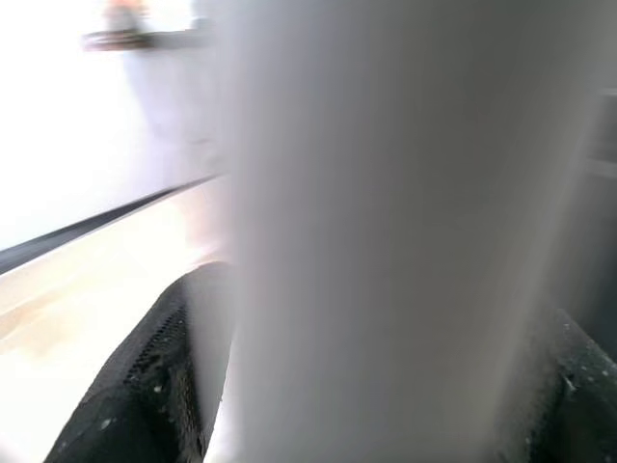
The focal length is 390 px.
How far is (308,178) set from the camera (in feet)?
0.140

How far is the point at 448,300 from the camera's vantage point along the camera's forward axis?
0.045 m

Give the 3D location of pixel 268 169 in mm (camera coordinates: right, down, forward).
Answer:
(-4, -6, 44)

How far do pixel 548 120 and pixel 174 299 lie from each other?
6.2 cm

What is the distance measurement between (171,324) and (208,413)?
0.016m

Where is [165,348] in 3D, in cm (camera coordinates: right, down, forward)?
(-2.3, 2.0, 6.4)

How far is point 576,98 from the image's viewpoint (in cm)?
4.6

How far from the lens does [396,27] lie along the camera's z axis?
0.120 feet

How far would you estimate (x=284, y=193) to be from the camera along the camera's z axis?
44mm

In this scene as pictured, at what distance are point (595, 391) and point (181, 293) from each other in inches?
2.46

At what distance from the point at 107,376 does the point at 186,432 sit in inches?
0.66

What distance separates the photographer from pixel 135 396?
2.36 inches

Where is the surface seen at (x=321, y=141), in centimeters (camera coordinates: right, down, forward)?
(0.2, -0.9, 4.1)

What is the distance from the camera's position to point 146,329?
67 millimetres

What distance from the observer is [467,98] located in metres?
0.038

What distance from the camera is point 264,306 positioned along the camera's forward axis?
49mm
